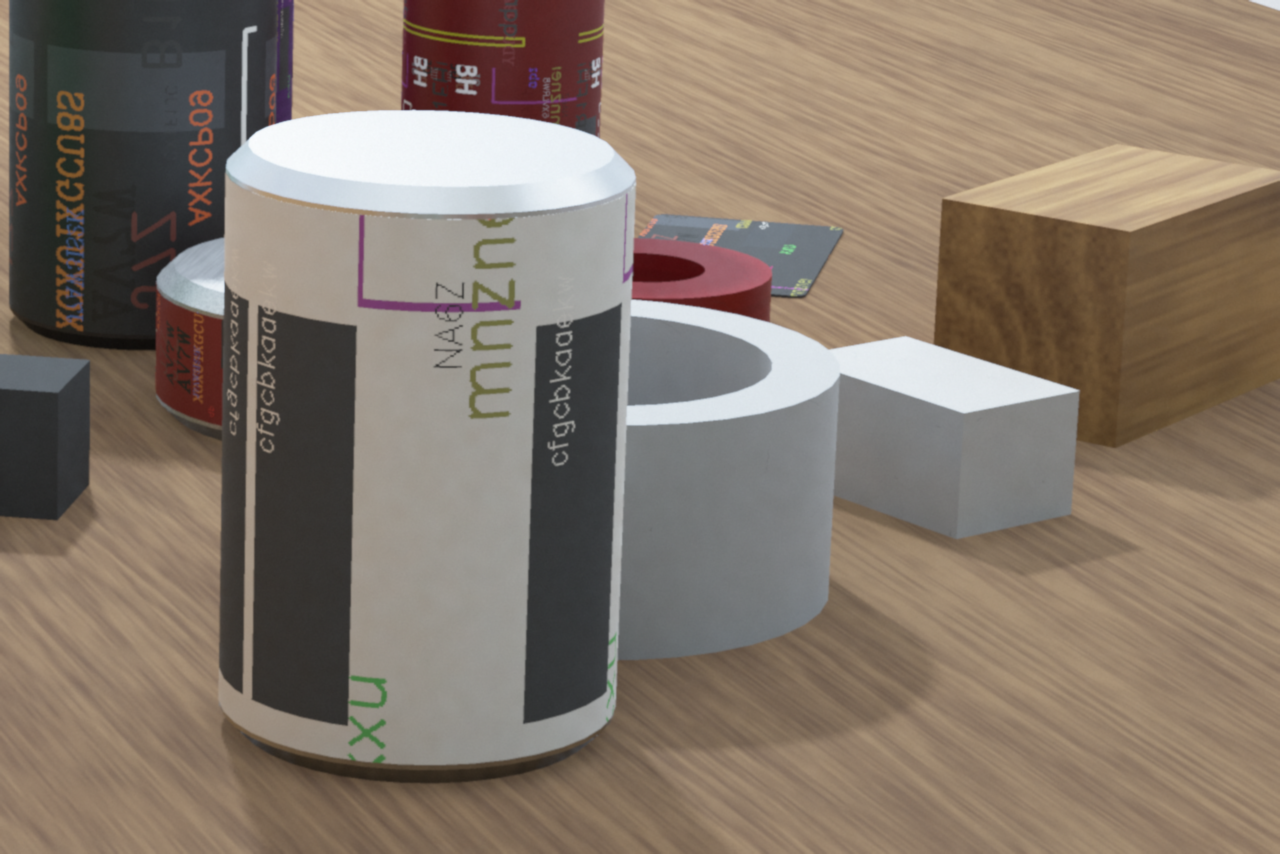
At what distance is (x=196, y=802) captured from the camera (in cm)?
77.3

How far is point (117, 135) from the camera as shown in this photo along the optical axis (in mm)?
1057

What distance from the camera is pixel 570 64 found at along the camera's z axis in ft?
3.737

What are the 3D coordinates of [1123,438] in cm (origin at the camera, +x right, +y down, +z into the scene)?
(11.4, 0.3, 102.6)

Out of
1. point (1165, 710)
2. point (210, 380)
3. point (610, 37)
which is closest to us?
point (1165, 710)

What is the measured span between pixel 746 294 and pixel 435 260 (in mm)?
330

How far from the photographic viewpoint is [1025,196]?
104.2 centimetres

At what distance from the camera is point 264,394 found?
0.776m

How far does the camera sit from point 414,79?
1.145 m

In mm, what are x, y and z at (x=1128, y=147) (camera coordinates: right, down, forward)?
(123, -71, 1103)

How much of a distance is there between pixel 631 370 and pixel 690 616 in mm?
89

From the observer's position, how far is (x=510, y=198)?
0.759 m

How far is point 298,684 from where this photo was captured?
784 mm

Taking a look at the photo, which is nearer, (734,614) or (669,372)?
(734,614)

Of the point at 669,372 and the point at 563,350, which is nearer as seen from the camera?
the point at 563,350

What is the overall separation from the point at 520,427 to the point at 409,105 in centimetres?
39.1

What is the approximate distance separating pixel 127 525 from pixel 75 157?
0.515ft
